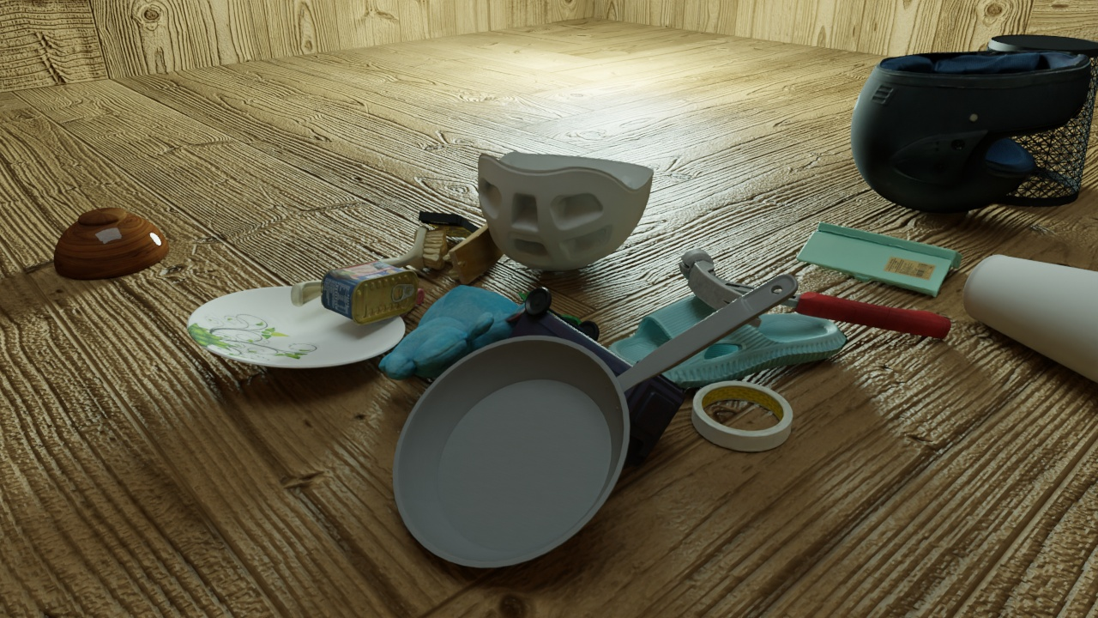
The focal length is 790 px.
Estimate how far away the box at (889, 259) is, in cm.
107.8
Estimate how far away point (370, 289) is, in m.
0.885
